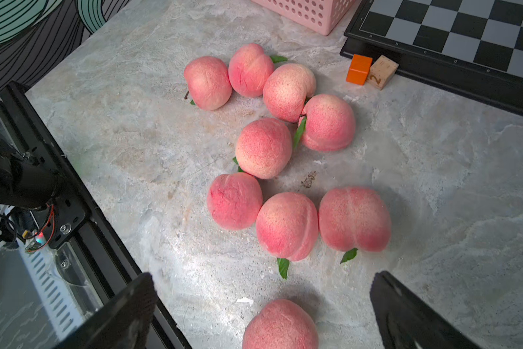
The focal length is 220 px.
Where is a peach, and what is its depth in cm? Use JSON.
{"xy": [281, 333], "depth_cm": 22.2}
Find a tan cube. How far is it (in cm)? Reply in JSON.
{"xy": [383, 68], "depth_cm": 33.3}
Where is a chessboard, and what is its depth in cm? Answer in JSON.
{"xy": [464, 26], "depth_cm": 32.3}
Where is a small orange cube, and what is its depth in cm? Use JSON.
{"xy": [359, 66], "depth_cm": 34.1}
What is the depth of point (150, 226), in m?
0.340
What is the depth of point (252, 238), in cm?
31.3
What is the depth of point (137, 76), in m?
0.446
